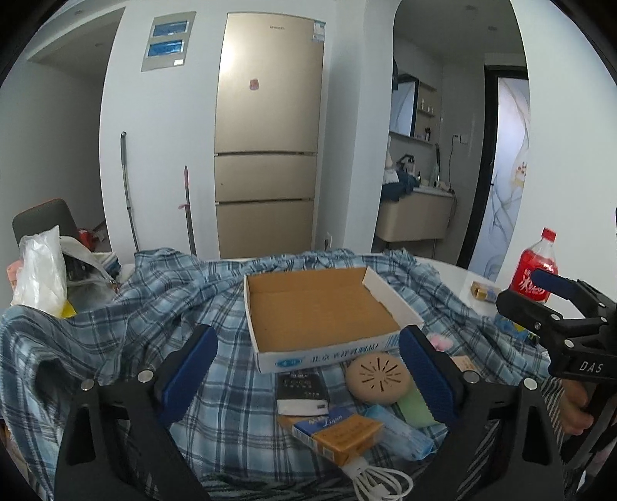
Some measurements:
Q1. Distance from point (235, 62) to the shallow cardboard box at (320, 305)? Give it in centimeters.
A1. They're about 115.0 cm apart.

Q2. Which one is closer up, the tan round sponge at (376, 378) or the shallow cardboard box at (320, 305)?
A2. Pretty sure it's the tan round sponge.

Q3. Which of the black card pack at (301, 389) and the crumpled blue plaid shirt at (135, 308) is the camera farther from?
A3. The crumpled blue plaid shirt is further away.

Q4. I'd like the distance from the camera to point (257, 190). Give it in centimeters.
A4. 113.6 cm.

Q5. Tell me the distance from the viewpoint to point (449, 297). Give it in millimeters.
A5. Approximately 379 mm.

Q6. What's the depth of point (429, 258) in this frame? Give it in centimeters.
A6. I'd say 231.0 cm.

